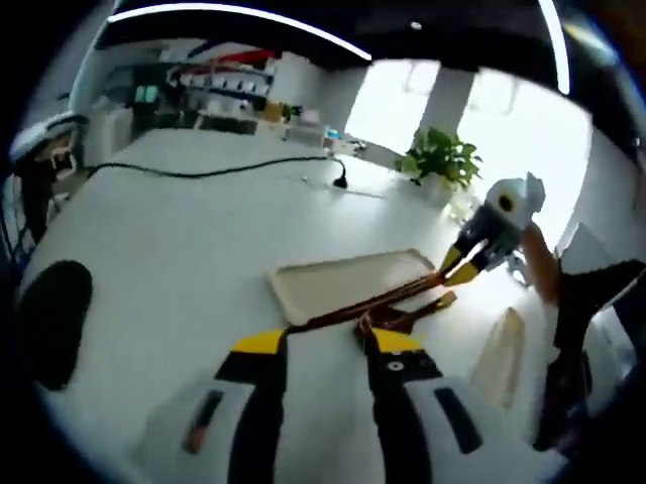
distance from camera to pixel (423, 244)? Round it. About 15 in.
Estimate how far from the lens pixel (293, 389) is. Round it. About 4 in.
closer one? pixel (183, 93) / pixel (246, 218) Pixel (246, 218).
